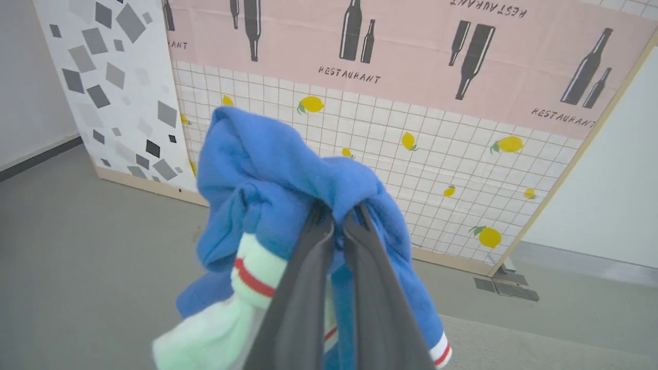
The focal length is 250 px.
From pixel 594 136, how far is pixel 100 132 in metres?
1.736

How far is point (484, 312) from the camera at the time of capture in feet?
2.852

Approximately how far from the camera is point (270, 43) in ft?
2.315

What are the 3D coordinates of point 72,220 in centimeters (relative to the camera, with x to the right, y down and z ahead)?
(-107.3, 19.0, 100.0)

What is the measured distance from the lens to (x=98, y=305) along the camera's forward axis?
75.3 cm

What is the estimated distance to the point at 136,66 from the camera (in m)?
0.824

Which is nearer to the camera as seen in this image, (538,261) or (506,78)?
(506,78)

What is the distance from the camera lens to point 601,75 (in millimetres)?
584

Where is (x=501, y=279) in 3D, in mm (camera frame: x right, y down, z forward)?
(707, 423, 989)

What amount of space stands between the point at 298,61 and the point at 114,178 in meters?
1.108

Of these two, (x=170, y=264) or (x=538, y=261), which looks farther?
(x=538, y=261)

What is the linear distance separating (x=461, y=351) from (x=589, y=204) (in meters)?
0.965

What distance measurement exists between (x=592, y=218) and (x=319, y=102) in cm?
118.3

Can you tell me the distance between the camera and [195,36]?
73.7 centimetres

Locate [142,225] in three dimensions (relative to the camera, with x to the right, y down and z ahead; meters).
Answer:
(-0.772, 0.211, 1.019)

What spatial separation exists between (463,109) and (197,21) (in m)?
0.806

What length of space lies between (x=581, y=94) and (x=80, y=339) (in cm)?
153.7

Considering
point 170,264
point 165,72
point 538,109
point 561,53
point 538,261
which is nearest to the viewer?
point 561,53

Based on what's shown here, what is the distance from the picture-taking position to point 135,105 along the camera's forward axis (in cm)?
90.6

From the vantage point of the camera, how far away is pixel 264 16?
26.49 inches

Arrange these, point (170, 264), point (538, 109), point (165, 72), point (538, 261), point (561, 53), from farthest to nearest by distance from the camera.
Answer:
point (538, 261) > point (170, 264) > point (165, 72) > point (538, 109) > point (561, 53)

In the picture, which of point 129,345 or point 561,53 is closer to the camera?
point 561,53

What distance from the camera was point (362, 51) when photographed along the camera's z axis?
67.0cm
